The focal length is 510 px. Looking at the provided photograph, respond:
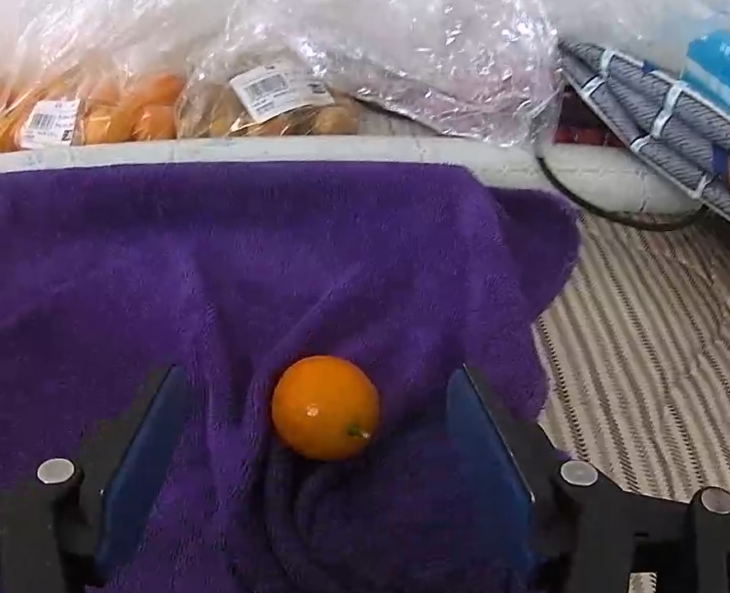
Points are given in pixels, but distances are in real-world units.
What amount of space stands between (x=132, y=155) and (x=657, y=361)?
0.854ft

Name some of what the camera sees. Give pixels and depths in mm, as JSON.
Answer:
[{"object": "smaller smooth orange fruit", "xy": [325, 406], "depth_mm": 140}, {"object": "towel", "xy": [142, 258], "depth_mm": 211}]

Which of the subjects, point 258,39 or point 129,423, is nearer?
point 129,423

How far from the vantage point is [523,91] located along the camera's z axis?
0.216m

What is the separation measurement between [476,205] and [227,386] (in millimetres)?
116

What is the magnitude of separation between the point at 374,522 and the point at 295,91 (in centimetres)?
22.9

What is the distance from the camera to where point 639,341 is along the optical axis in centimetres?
19.4

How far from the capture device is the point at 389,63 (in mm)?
235

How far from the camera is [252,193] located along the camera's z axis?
21.7 cm

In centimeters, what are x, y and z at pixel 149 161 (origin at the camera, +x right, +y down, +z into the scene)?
(-10.1, -6.2, 21.7)

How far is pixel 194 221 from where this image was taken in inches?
8.64

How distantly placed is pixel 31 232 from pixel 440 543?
230 mm

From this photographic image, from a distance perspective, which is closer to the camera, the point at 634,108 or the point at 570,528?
the point at 570,528

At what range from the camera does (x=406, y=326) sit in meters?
0.188

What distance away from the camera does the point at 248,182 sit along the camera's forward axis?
0.709 ft

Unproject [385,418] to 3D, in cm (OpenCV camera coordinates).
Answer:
(0.7, 3.9, 15.9)

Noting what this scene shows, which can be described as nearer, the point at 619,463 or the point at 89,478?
the point at 89,478

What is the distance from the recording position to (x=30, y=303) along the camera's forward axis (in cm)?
19.1
